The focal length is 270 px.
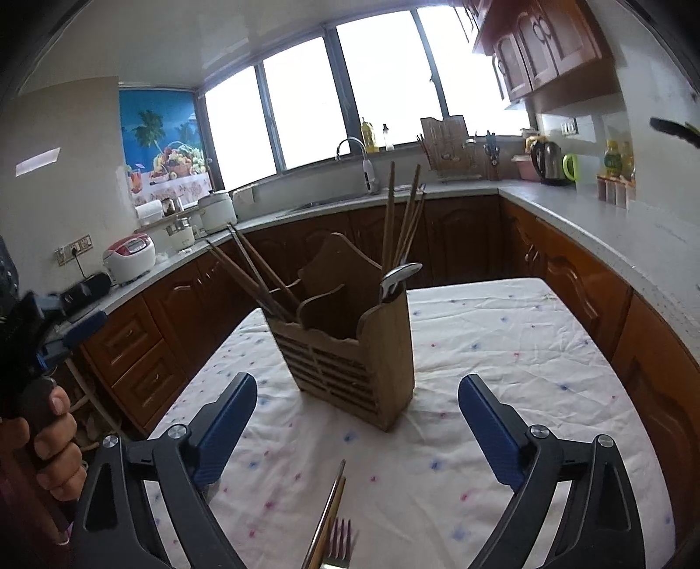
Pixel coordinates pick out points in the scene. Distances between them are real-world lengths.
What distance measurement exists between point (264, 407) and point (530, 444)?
297mm

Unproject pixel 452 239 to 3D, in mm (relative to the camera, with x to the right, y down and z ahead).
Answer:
(404, -250, 1056)

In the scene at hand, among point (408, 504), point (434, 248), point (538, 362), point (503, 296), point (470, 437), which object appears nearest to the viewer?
point (408, 504)

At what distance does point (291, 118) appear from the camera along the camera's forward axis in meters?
1.529

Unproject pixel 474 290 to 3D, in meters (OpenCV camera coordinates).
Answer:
(0.202, -0.015, 0.425)

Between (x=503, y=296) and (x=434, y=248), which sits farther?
(x=434, y=248)

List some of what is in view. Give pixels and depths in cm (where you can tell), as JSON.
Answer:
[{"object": "metal spoon", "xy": [400, 276], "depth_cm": 19.5}, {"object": "wooden utensil holder", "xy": [350, 350], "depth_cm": 20.3}, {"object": "cloth-covered table", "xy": [503, 350], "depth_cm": 28.6}, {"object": "fork", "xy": [338, 543]}, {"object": "grey counter", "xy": [612, 228]}]

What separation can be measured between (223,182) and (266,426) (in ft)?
7.073

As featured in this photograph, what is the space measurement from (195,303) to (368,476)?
118.6 cm

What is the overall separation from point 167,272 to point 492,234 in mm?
1381

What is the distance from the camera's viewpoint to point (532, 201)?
58.9 centimetres

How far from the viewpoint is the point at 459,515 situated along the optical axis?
0.141 metres

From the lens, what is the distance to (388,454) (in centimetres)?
21.0

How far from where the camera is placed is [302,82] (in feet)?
4.509

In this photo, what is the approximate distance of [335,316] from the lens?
0.245 metres

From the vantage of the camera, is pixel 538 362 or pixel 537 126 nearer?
pixel 538 362

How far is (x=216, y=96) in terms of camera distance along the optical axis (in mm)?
1499

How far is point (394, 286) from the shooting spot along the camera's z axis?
0.688 feet
